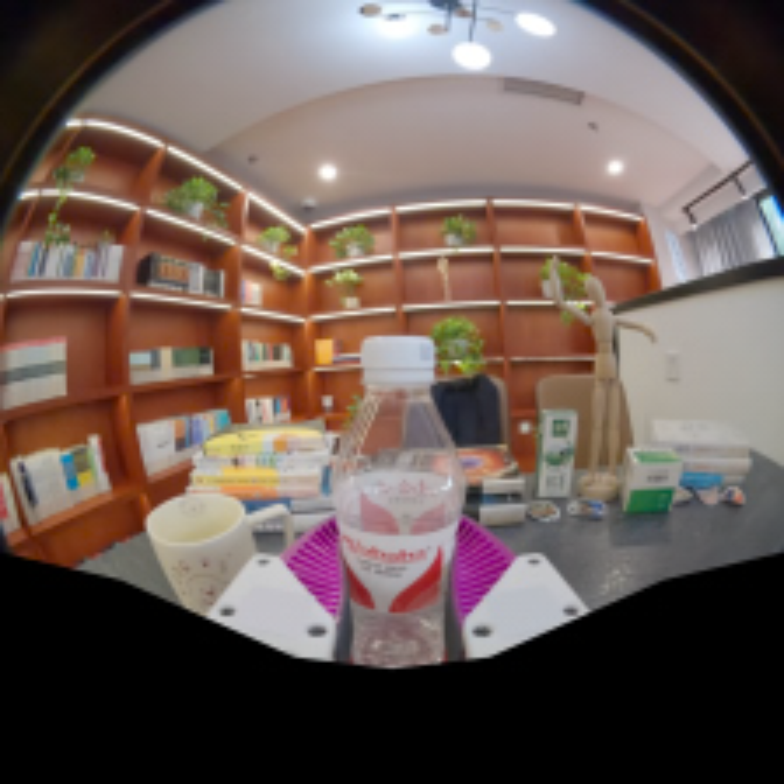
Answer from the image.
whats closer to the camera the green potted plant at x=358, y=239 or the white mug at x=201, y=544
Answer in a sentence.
The closer one is the white mug.

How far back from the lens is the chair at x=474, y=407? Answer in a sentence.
I'd estimate 1008 millimetres.

